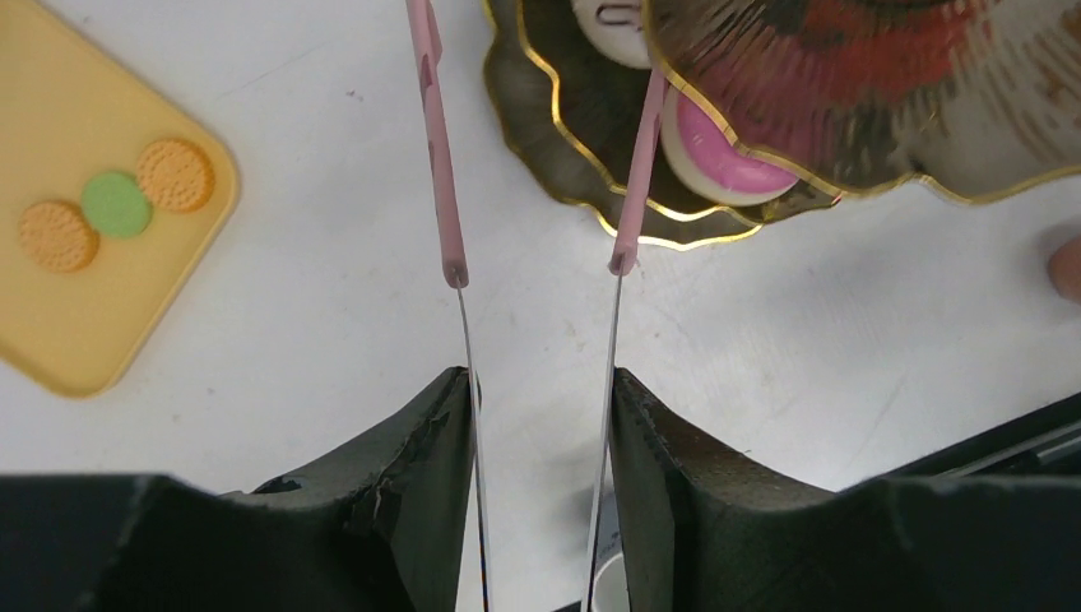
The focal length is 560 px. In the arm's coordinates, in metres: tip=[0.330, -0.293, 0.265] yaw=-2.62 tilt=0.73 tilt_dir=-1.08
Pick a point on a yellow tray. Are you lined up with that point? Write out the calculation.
Yellow tray: at (84, 115)
Going straight down, the gripper lands at: (538, 286)
Gap right in the picture ≈ -0.306 m
Gap up in the picture ≈ 0.115 m
Picture right, in the arm's axes = (cos(yaw), sin(yaw)) = (cos(-2.62), sin(-2.62)) = (-0.867, -0.498)
Picture up, in the arm's axes = (-sin(yaw), cos(yaw)) = (0.498, -0.867)
Move = gap right · picture right + gap up · picture up = -0.306 · (-0.867, -0.498) + 0.115 · (0.498, -0.867) = (0.323, 0.053) m
New position = tip + move = (0.330, -0.293) + (0.323, 0.053) = (0.653, -0.240) m
Distance to move = √(0.323² + 0.053²) = 0.327 m
Lined up (within 0.02 m)? 0.327 ≥ 0.02, so no
